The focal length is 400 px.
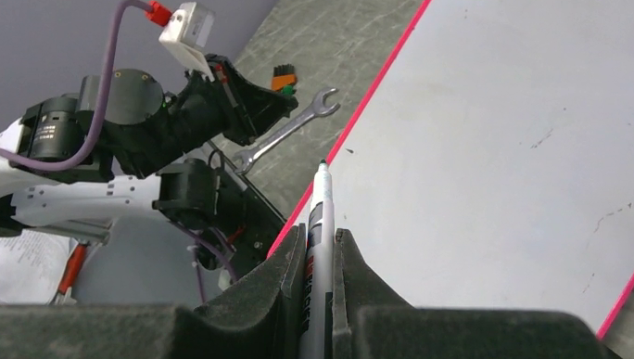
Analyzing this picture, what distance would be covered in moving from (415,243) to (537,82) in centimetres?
18.8

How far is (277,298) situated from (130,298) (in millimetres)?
771

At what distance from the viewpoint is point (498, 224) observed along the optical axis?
36.1cm

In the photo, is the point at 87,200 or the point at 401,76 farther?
the point at 87,200

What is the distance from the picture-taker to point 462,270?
0.362 meters

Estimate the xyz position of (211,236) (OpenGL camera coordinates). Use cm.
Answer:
(-16.6, -9.0, -64.8)

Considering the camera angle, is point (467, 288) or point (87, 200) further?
point (87, 200)

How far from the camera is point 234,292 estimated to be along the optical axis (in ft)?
0.286

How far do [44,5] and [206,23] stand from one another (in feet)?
1.204

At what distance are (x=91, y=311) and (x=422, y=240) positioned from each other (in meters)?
0.354

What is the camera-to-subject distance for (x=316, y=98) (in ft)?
2.144

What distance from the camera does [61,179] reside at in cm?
41.9

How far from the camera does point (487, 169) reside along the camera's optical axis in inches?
14.31

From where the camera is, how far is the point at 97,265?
83.1 cm

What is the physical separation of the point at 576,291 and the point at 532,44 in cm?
23.2

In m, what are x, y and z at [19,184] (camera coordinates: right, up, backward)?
(-0.323, -0.005, -0.452)

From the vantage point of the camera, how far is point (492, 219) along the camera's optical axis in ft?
1.185

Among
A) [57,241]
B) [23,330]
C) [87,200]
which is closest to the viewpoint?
[23,330]

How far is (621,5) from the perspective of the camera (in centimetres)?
35.8

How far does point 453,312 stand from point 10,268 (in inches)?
46.06

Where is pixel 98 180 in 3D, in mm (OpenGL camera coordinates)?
(-220, -1, -417)

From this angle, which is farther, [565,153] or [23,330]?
[565,153]

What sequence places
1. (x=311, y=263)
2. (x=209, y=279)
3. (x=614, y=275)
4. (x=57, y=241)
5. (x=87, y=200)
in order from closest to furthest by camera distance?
1. (x=311, y=263)
2. (x=614, y=275)
3. (x=87, y=200)
4. (x=209, y=279)
5. (x=57, y=241)
